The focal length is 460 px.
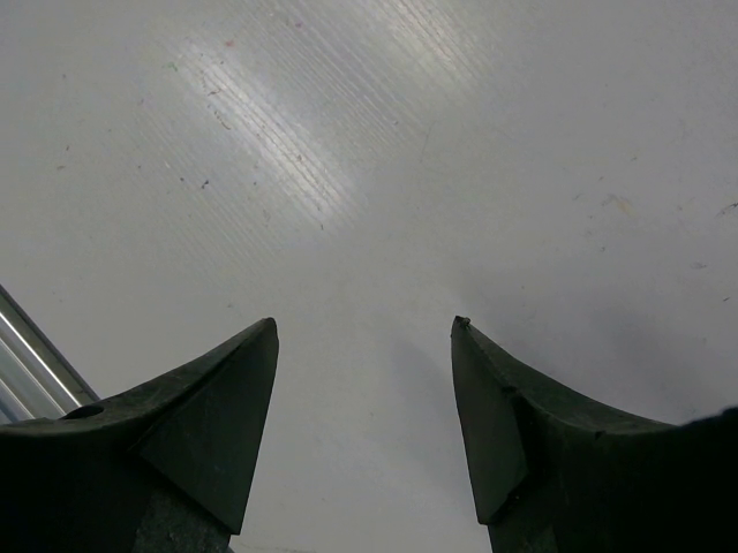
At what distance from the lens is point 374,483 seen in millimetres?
279

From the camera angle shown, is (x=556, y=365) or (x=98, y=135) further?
(x=98, y=135)

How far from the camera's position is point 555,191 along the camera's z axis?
0.716ft

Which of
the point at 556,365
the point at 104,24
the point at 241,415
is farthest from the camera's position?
the point at 104,24

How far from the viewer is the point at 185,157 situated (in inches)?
10.51

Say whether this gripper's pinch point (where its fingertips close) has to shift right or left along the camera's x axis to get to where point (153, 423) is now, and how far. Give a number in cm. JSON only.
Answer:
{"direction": "left", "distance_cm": 3.0}

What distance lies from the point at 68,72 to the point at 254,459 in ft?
0.919

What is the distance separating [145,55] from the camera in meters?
0.260

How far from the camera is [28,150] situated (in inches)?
11.67

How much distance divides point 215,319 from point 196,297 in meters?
0.018

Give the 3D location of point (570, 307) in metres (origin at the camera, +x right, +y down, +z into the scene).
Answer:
(0.096, 0.017, 0.227)

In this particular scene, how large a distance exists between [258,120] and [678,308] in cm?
23.5

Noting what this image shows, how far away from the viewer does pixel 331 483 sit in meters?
0.288

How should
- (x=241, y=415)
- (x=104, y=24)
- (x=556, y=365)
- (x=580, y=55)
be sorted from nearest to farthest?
(x=241, y=415), (x=580, y=55), (x=556, y=365), (x=104, y=24)

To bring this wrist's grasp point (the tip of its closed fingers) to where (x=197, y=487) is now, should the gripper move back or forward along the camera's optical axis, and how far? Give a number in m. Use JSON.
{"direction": "back", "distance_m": 0.063}

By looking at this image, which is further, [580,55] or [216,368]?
[580,55]

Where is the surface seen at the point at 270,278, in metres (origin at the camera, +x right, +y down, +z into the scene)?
(-0.064, 0.002, 0.269)

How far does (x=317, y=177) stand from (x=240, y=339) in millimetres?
143

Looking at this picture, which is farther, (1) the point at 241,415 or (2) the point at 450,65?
(2) the point at 450,65

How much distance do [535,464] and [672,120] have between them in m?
0.195

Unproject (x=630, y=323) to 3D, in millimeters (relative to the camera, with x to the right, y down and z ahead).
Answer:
(124, 24, 221)

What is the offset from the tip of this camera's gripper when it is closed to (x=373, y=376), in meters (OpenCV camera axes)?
(0.002, 0.041, 0.115)

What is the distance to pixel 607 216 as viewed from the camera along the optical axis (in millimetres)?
214

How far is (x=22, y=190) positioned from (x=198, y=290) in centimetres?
14.8

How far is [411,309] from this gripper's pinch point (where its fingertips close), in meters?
0.103

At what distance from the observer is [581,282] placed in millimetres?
223

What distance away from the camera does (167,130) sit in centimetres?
26.7
